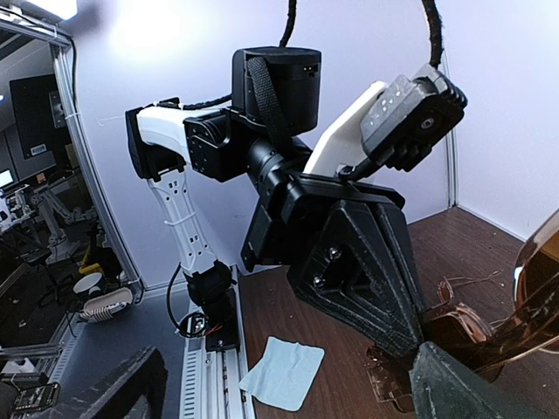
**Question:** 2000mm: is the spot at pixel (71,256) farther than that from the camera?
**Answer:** no

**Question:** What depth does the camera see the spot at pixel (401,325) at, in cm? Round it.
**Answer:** 12cm

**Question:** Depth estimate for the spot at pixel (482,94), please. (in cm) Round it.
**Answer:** 63cm

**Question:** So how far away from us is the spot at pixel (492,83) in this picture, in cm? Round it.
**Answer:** 59cm

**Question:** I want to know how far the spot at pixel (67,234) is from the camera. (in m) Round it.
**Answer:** 1.09m

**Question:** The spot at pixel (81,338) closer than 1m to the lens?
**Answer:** yes

